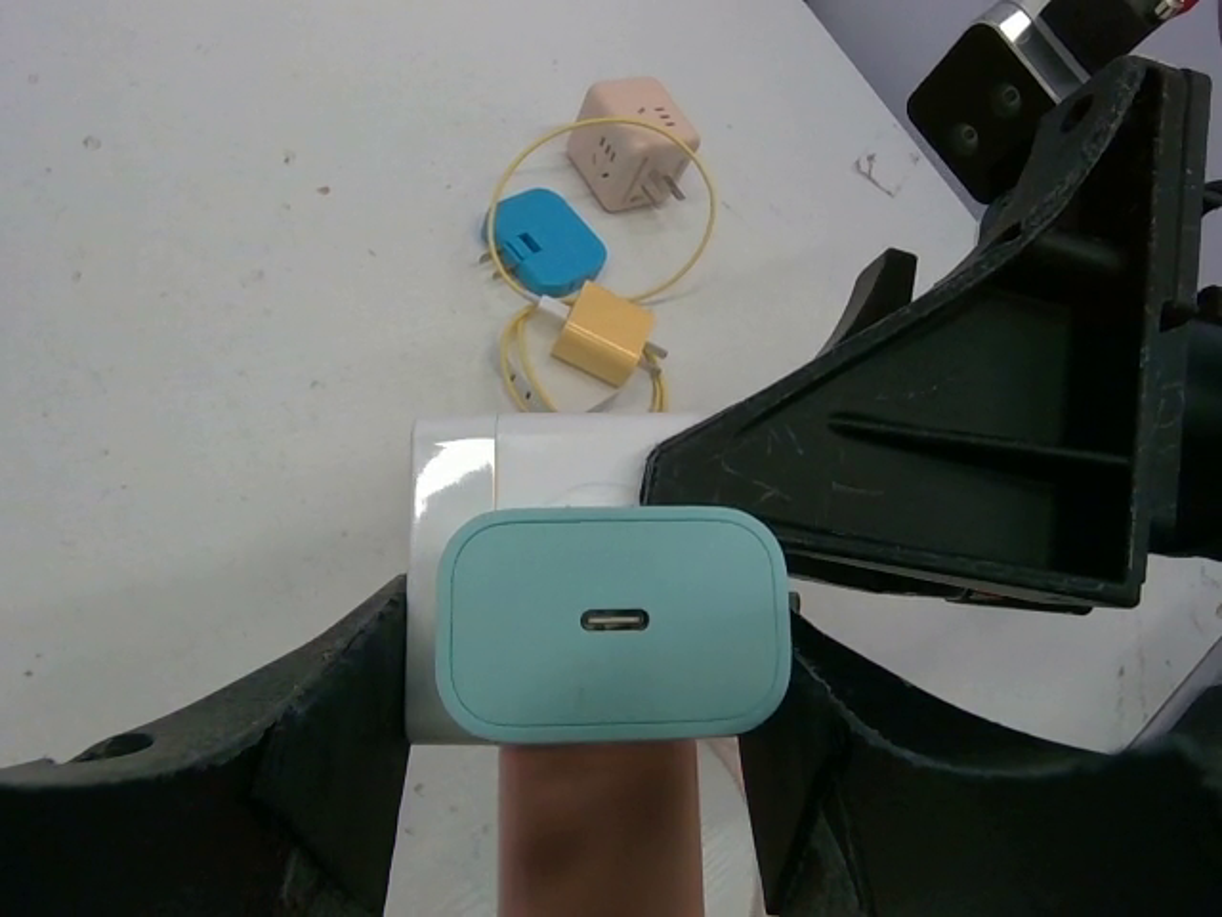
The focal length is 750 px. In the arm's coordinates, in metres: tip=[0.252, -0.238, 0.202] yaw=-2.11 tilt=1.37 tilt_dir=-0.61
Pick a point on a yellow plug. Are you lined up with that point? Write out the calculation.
Yellow plug: at (604, 335)
Where the gripper would land if lowered straight down: (435, 740)
Gap right in the image ≈ 0.055 m
Gap up in the image ≈ 0.191 m
Image right, in the arm's axes = (cos(yaw), sin(yaw)) = (cos(-2.11), sin(-2.11)) = (-0.513, -0.858)
Image up, in the arm's axes = (-sin(yaw), cos(yaw)) = (0.858, -0.513)
Move = gap right × image right + gap up × image up = 0.055 × (-0.513, -0.858) + 0.191 × (0.858, -0.513) = (0.136, -0.145) m
New position = tip + move = (0.252, -0.238) + (0.136, -0.145) = (0.388, -0.383) m
Length of the move = √(0.136² + (-0.145)²) = 0.199 m
Lined up (within 0.02 m)? 0.199 ≥ 0.02, so no
